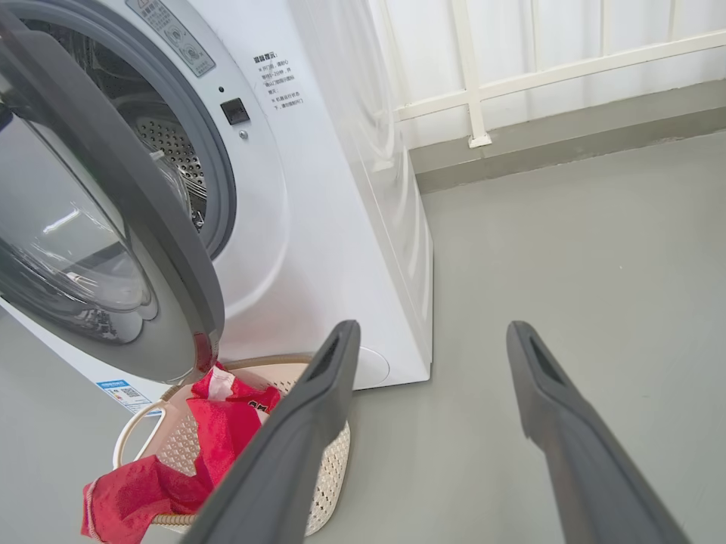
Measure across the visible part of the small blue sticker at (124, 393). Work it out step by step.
Physical size ≈ 8.0 cm
Edges: (108, 381), (143, 407)
Apparent size = √((143 - 108)² + (407 - 381)²) = 44 px
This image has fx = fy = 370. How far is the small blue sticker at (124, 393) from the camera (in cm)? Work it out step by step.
Distance = focal length · physical size / apparent size = 370 · 8.0 / 44 = 67.3 cm
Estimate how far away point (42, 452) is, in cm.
78.1
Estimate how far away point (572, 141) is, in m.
1.154
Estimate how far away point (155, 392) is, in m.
0.659
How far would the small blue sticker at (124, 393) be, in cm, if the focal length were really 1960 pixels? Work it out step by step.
Distance = focal length · physical size / apparent size = 1960 · 8.0 / 44 = 356.4 cm
